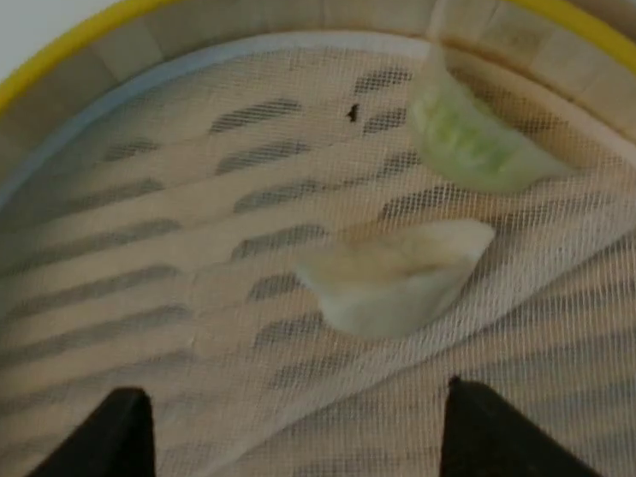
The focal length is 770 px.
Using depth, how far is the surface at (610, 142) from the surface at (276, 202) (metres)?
0.105 m

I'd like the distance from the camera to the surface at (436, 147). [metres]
0.247 m

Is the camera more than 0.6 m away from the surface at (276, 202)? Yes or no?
no

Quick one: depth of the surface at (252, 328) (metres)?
0.241 m

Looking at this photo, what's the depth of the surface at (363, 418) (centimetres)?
23.9 cm

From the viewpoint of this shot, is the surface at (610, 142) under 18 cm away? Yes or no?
no

